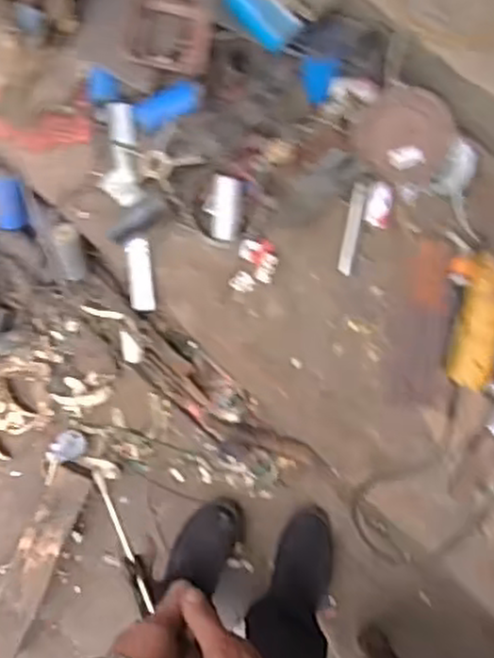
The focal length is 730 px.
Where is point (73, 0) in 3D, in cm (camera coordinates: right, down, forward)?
(-26.7, -50.2, 107.5)

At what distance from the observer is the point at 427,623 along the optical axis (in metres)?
1.376

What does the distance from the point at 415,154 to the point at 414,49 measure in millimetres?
153

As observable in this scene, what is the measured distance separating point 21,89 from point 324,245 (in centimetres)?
55.7

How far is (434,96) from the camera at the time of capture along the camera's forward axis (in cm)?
114.1

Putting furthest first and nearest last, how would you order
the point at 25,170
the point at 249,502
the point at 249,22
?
the point at 249,502, the point at 25,170, the point at 249,22

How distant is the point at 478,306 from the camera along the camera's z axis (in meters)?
1.170

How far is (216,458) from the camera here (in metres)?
1.386

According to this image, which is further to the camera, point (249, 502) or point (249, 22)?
point (249, 502)

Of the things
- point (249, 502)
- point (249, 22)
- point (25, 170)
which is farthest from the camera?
point (249, 502)

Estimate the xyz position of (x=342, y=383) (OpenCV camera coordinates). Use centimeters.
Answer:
(15.3, 8.9, 124.4)

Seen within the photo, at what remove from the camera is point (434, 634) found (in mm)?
1379

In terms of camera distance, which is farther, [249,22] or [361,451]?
[361,451]

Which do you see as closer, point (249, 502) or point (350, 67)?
point (350, 67)

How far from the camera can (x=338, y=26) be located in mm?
1122

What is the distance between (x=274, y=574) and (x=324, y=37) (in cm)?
91.9

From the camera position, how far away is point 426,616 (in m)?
1.378

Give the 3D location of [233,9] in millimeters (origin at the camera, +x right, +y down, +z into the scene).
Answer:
(-24, -492, 1118)

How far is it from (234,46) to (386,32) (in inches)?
9.12

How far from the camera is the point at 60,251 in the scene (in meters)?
1.286

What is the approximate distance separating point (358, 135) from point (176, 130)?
0.289 metres

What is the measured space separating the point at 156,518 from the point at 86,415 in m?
0.238

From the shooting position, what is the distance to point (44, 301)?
136.1 centimetres
